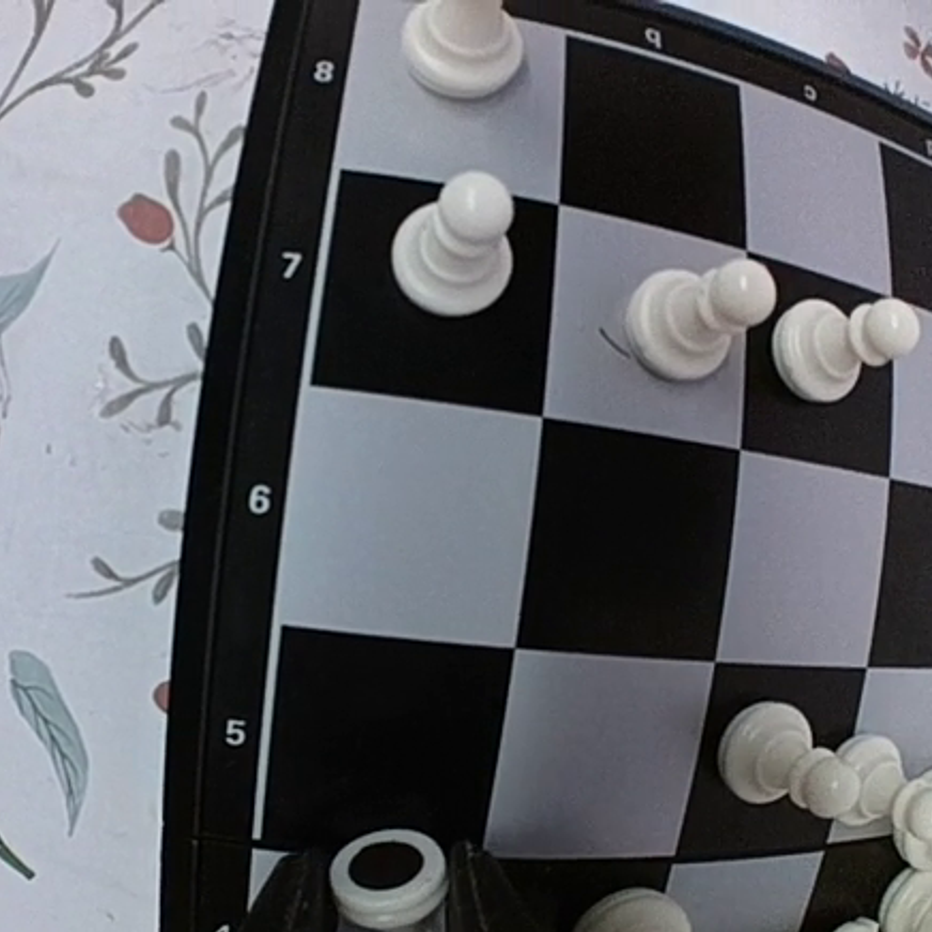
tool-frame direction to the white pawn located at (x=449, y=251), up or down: Up.
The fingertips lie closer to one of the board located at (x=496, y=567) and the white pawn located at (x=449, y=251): the board.
